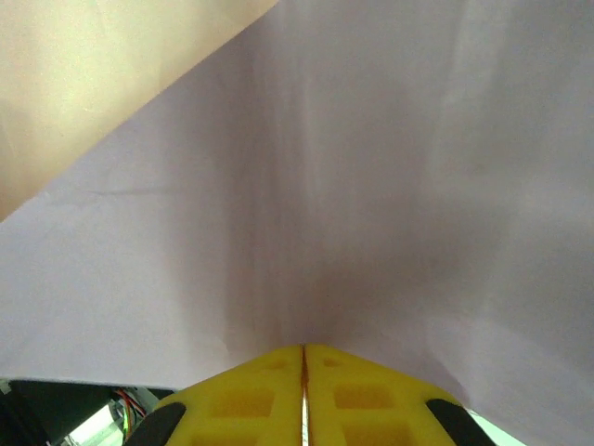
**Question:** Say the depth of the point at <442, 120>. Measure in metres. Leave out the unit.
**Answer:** 0.083

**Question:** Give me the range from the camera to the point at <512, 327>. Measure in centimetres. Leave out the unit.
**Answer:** 9.3

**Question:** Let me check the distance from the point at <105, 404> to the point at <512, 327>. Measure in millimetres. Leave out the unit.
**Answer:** 329

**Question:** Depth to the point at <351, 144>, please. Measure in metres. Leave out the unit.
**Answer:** 0.093

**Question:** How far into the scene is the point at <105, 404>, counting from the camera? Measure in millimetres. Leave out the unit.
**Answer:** 303

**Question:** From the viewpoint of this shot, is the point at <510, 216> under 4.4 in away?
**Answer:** yes

